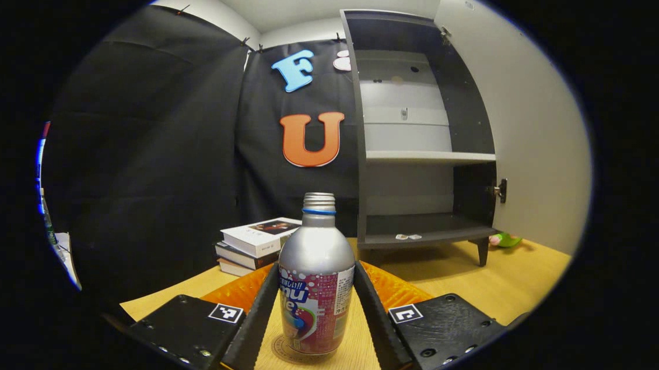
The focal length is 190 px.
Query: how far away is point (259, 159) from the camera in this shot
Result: Around 0.821 m.
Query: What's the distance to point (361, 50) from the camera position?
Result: It's roughly 0.605 m from the lens.
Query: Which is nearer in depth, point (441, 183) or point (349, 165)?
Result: Point (441, 183) is in front.
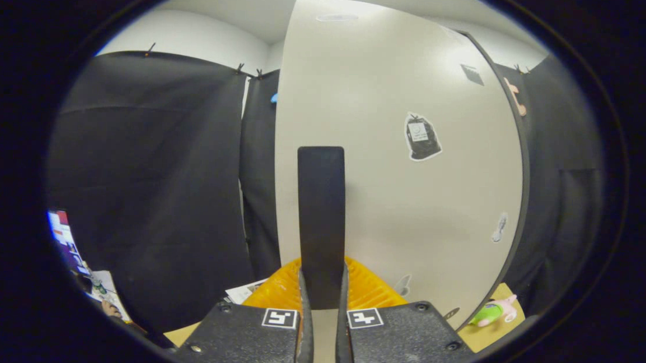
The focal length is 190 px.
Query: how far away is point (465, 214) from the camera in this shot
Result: Around 0.109 m.
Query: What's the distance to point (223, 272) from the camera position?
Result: It's roughly 0.678 m from the lens.
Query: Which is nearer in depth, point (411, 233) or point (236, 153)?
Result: Point (411, 233) is in front.
